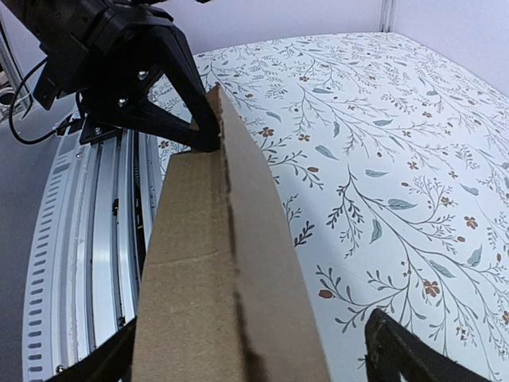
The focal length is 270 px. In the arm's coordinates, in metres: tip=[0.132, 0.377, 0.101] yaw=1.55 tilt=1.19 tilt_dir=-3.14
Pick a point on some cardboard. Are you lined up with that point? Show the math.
Cardboard: pixel (203, 243)
Where the gripper would land if it went straight down: (267, 359)
Error right in the image ≈ -0.019 m
Error up in the image ≈ 0.026 m
Image right, in the arm's axes = (cos(yaw), sin(yaw)) = (cos(1.55), sin(1.55)) = (0.021, 1.000)
Image up, in the arm's axes = (-sin(yaw), cos(yaw)) = (-1.000, 0.021)
Move = error right × image right + error up × image up = -0.019 × (0.021, 1.000) + 0.026 × (-1.000, 0.021) = (-0.026, -0.018) m
New position = tip + move = (0.132, 0.377) + (-0.026, -0.018) = (0.106, 0.359) m
Distance to move = √((-0.026)² + (-0.018)²) = 0.032 m
Lined up (within 0.02 m)? 0.032 ≥ 0.02, so no
